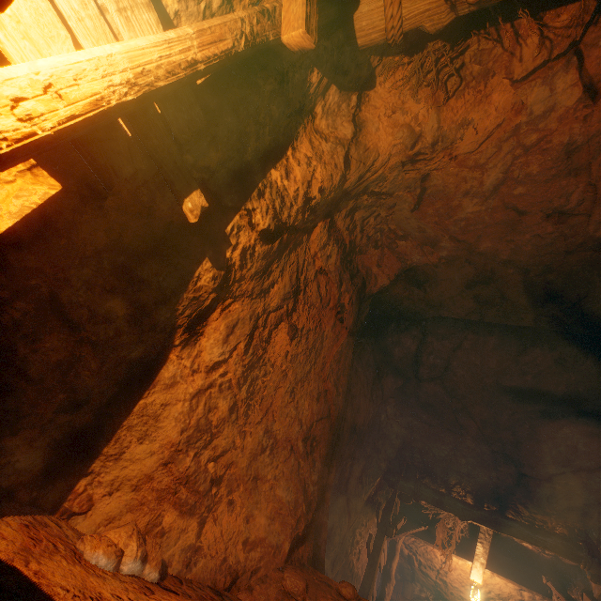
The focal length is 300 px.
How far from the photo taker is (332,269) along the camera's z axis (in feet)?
13.2

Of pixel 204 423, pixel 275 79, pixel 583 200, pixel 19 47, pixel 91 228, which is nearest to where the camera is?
pixel 19 47

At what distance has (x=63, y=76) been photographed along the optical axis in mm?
919

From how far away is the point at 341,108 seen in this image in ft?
10.1

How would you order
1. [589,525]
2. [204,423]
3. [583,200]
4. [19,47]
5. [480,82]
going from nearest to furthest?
1. [19,47]
2. [204,423]
3. [480,82]
4. [583,200]
5. [589,525]

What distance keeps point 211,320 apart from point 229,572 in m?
2.11

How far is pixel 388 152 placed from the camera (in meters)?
3.27

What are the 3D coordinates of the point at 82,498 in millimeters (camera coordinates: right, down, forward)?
(-1434, 1298, 1974)

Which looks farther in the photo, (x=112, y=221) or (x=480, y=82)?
(x=480, y=82)

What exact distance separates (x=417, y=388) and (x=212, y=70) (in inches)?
275

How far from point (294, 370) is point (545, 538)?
273 inches

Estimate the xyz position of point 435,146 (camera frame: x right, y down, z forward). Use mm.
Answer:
(1465, -1680, 3268)

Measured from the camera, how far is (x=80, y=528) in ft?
6.35

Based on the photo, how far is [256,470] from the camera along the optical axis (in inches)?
118

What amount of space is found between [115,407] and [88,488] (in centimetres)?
53

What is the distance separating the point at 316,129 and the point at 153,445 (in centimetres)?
316

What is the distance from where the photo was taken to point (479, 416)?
20.8 feet

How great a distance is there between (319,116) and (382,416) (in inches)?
258

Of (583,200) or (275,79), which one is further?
(583,200)

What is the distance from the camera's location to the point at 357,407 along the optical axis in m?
5.59

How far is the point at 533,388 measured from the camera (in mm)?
5605

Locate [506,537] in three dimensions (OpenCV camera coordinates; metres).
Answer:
(5.23, 6.01, 7.62)

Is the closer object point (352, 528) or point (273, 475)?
point (273, 475)
